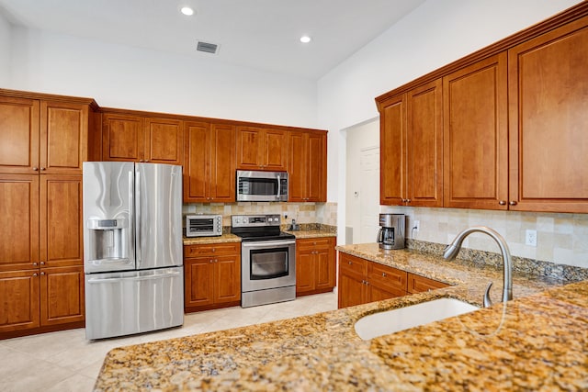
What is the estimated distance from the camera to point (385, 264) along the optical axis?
2426 millimetres

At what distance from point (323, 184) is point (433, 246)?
6.91 feet

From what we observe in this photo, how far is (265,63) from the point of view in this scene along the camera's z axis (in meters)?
4.29

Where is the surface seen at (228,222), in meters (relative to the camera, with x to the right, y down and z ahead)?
(-0.93, 0.38, 4.25)

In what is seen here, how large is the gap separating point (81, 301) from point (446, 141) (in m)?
3.77

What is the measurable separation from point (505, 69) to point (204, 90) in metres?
3.51

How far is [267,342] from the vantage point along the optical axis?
0.91m

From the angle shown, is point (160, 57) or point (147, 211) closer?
point (147, 211)

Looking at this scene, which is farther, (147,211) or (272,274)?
(272,274)

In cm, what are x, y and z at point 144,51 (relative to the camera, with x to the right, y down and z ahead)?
(-192, -186, 387)

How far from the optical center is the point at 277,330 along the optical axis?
1021 mm

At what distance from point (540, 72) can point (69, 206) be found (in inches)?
157

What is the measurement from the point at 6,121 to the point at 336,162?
3.71m

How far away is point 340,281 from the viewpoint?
3.03 meters

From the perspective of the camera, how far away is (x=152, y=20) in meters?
3.22

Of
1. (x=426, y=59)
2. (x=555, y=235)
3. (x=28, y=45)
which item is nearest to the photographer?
(x=555, y=235)

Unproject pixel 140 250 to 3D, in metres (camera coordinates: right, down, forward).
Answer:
(-1.57, 0.55, 3.06)

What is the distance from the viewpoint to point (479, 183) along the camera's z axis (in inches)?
81.0

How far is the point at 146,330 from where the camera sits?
3088 mm

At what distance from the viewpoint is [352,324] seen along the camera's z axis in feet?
3.54

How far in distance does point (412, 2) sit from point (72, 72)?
382cm

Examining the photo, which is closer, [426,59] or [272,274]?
[426,59]

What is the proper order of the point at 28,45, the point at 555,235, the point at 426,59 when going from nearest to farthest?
1. the point at 555,235
2. the point at 426,59
3. the point at 28,45
